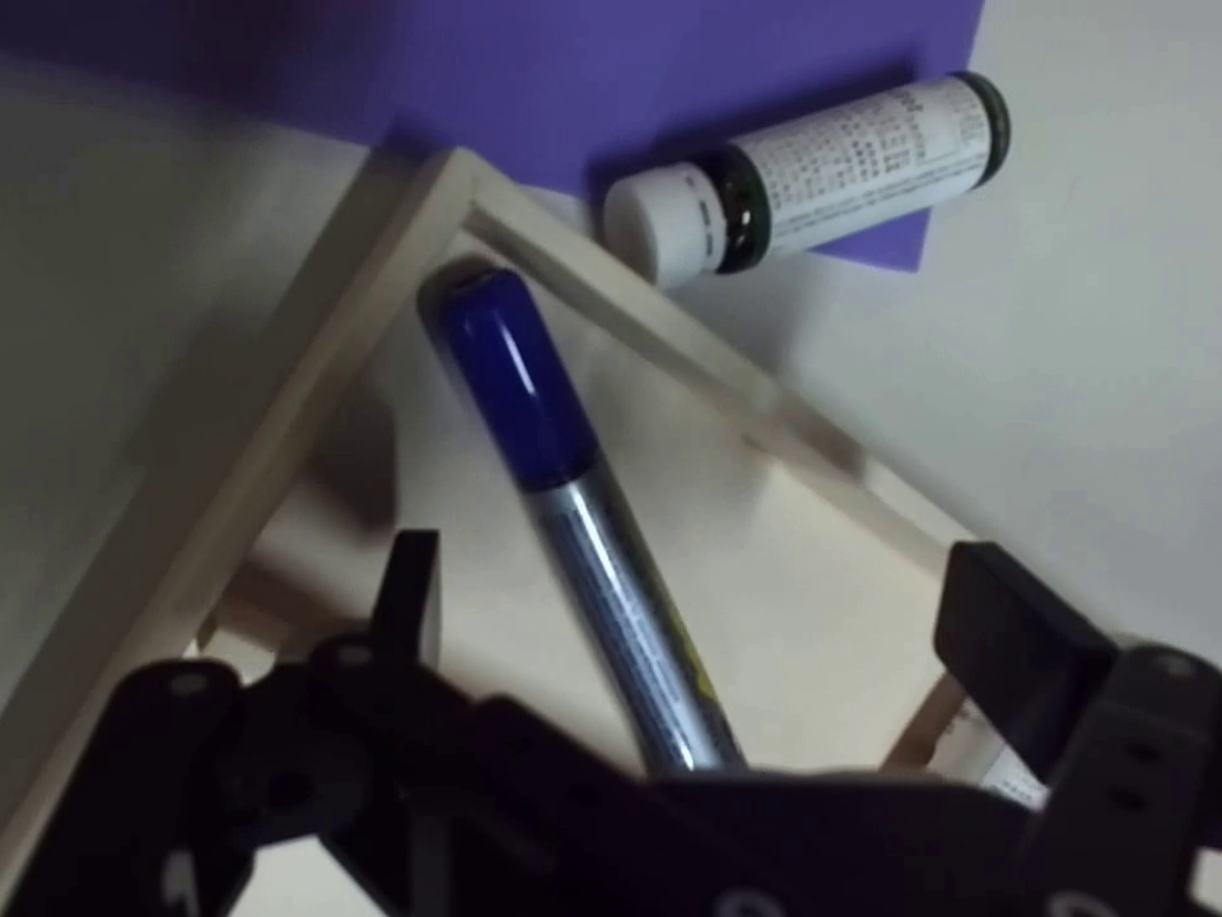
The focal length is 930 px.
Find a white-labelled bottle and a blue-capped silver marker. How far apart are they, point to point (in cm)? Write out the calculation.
White-labelled bottle: pixel (848, 167), depth ≈ 17.0 cm
Blue-capped silver marker: pixel (584, 521), depth ≈ 17.6 cm
Gap across the image ≈ 8.0 cm
Depth gap = 17.6 − 17.0 = 0.6 cm
Straight-line distance = √(gap across the image² + depth gap²) = √(8.0² + 0.6²) = 8.0 cm
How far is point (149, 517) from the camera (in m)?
0.168
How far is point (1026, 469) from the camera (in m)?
0.234
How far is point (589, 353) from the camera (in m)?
0.187
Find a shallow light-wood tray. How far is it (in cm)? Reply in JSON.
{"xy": [593, 288], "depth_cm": 17.4}
